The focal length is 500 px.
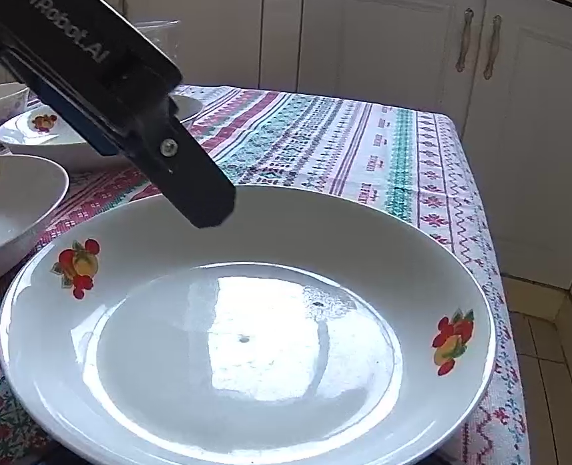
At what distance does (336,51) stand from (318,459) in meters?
1.023

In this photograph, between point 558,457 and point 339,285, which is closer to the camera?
point 339,285

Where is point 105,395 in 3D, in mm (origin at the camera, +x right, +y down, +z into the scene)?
(-63, 55, 158)

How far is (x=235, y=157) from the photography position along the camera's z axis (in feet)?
1.310

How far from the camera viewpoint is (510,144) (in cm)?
102.6

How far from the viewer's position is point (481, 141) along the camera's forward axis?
1045mm

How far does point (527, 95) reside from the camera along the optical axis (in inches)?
38.05

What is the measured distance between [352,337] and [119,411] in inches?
3.75

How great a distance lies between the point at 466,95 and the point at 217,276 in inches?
37.29

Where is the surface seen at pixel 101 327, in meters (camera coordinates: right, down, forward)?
(-0.076, 0.037, 0.191)

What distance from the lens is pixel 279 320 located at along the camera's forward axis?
0.667ft

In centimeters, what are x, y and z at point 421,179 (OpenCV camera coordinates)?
(10.6, -4.4, 38.2)

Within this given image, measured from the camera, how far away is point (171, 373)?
17.3 cm

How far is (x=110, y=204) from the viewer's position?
1.012 feet

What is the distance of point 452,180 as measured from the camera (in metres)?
0.385

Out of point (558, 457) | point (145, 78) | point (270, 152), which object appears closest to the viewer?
point (145, 78)

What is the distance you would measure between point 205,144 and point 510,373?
0.315m

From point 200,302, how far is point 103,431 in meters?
0.084

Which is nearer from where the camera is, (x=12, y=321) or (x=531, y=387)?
(x=12, y=321)

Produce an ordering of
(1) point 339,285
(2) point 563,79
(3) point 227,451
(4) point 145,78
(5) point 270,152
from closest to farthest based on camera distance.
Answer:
(4) point 145,78, (3) point 227,451, (1) point 339,285, (5) point 270,152, (2) point 563,79

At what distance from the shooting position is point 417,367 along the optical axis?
0.176m

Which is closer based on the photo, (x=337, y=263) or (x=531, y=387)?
(x=337, y=263)

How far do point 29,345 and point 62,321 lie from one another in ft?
0.094
